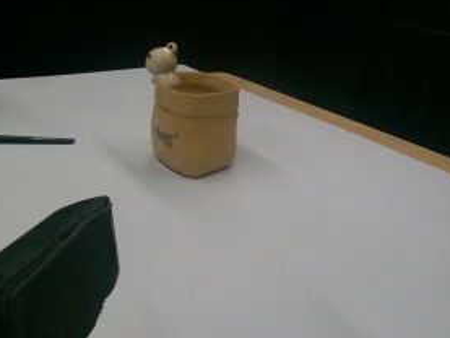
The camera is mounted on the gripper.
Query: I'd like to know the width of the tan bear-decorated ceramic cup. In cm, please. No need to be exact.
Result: About 8cm
